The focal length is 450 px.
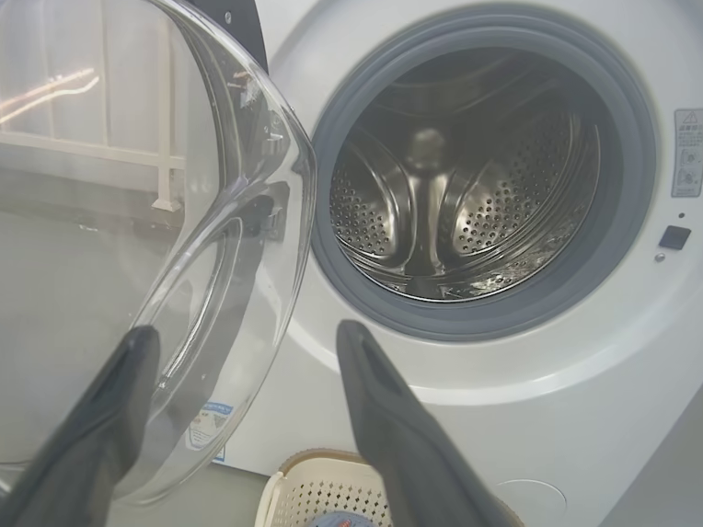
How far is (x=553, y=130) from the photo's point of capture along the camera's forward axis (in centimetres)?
46.7

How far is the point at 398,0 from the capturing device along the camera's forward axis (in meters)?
0.396

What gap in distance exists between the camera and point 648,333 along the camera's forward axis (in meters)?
0.522

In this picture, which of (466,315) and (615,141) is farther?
(466,315)

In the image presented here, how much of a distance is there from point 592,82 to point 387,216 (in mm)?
216

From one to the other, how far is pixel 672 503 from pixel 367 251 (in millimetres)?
667

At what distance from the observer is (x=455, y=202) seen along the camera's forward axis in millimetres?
525

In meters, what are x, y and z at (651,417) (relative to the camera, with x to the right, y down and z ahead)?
(0.319, 0.166, 0.563)

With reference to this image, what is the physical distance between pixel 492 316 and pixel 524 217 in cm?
11.1

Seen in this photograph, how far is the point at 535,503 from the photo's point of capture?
24.85 inches

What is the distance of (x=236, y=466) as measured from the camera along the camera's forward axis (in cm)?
64.7

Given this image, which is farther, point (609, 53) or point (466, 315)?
point (466, 315)

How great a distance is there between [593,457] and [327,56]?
0.538 metres

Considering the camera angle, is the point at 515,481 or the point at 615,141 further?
the point at 515,481

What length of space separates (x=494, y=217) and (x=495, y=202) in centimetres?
1.7

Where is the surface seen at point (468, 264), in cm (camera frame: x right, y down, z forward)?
(12.6, 0.1, 54.8)

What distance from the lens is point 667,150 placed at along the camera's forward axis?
453 mm

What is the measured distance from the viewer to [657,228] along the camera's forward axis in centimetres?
48.6

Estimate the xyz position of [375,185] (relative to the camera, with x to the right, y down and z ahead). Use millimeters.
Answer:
(24, -83, 508)

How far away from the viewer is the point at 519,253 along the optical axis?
1.757 ft

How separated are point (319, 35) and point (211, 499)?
593 mm
